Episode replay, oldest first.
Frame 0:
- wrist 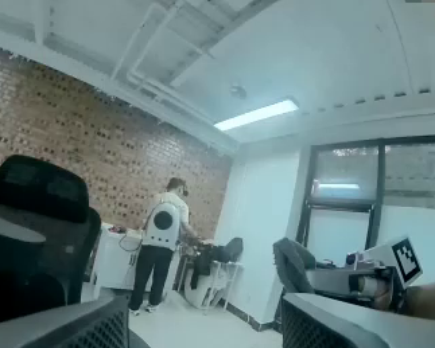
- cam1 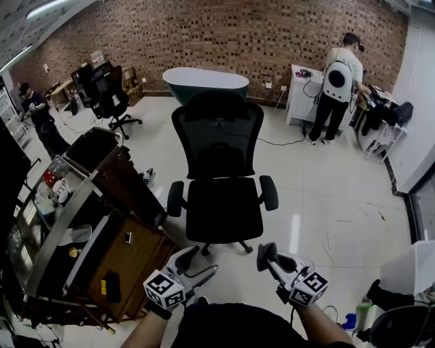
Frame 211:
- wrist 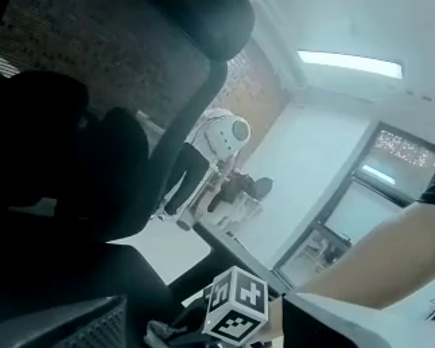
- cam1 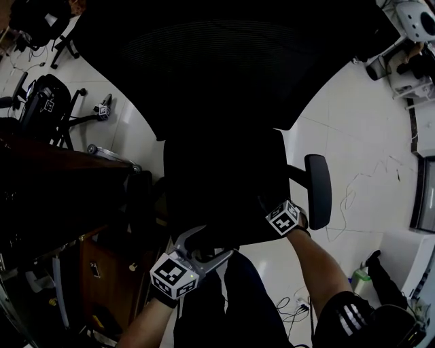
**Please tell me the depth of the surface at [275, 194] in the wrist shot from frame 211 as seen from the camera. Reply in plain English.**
The camera depth at the surface at [275, 194] in the wrist shot from frame 211 is 9.1 feet.

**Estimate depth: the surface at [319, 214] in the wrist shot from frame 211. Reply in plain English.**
The depth of the surface at [319, 214] in the wrist shot from frame 211 is 8.1 feet.

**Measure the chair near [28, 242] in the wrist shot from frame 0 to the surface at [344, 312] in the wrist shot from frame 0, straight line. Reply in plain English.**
The chair near [28, 242] in the wrist shot from frame 0 and the surface at [344, 312] in the wrist shot from frame 0 are 2.7 feet apart.

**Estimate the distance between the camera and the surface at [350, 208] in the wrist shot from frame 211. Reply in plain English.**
The camera sees the surface at [350, 208] in the wrist shot from frame 211 at a depth of 7.8 feet.

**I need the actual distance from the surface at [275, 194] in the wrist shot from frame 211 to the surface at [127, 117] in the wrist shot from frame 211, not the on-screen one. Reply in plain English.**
A string stretched from the surface at [275, 194] in the wrist shot from frame 211 to the surface at [127, 117] in the wrist shot from frame 211 would measure 8.6 feet.

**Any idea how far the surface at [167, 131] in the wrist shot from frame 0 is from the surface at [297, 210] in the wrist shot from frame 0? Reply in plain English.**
Measured point to point, the surface at [167, 131] in the wrist shot from frame 0 and the surface at [297, 210] in the wrist shot from frame 0 are 7.1 feet apart.

